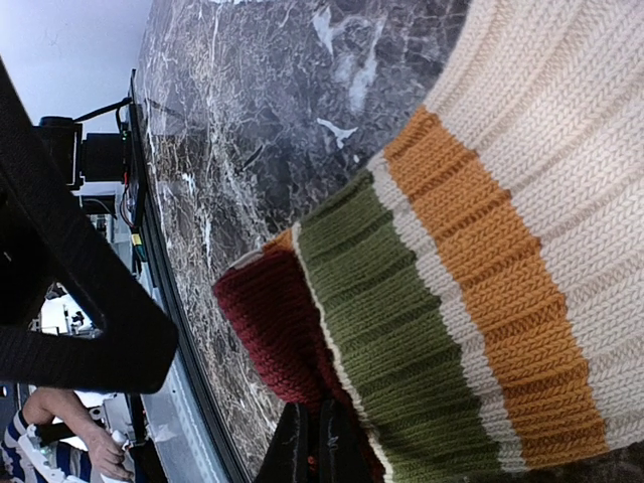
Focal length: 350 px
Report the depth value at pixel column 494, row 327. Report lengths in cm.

It's 5.2 cm away.

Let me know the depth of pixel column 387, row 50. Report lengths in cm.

It's 7.6 cm away.

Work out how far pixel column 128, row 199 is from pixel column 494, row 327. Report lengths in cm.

40.9 cm or so.

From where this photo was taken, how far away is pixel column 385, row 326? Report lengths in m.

Its depth is about 0.072 m.

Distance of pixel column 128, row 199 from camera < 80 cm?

Yes

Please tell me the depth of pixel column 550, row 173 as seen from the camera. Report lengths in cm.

Around 4.3 cm.

